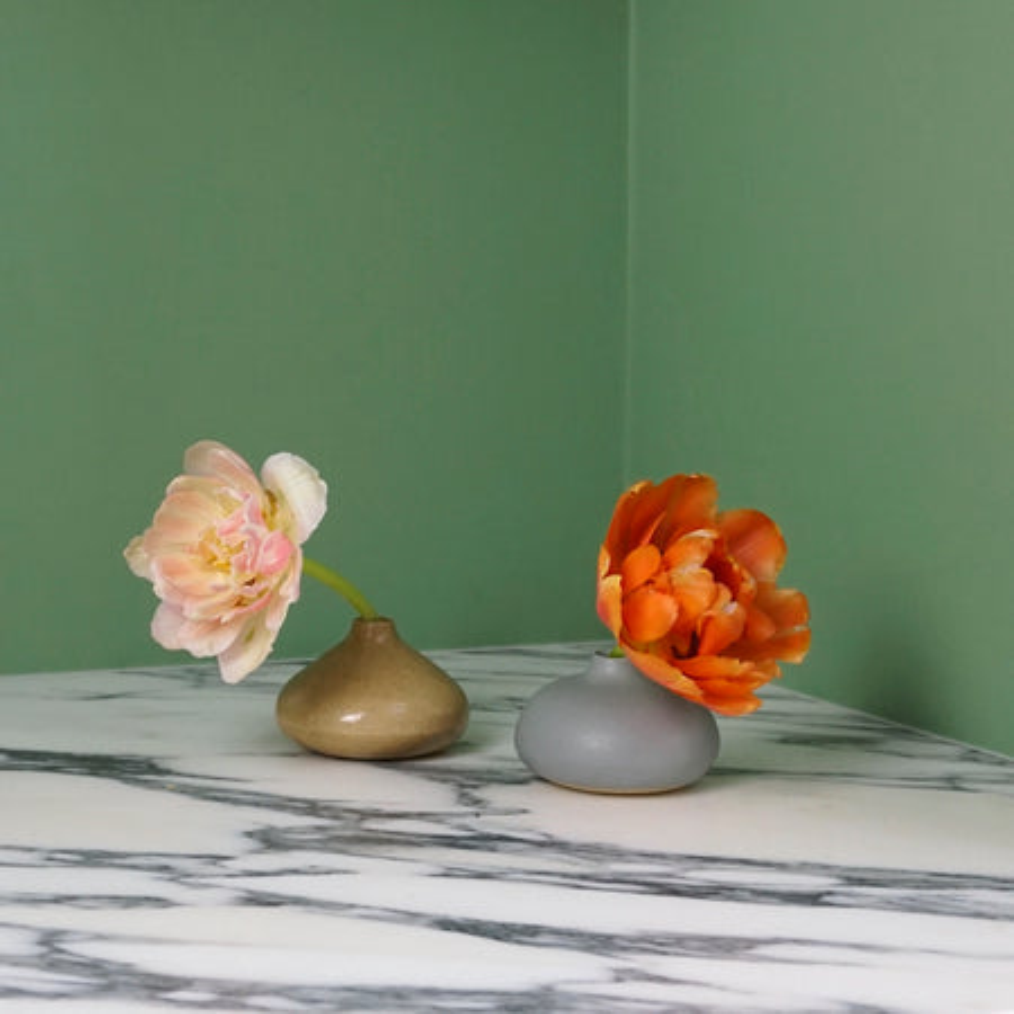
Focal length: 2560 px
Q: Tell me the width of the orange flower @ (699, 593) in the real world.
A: It measures about 0.12 m.
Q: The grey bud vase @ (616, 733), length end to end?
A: Around 0.10 m long.
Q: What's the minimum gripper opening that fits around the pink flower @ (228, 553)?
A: Probably around 0.10 m.
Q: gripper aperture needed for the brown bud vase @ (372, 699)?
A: About 0.09 m across.
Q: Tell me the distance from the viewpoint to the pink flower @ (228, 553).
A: Depth: 1.23 m.
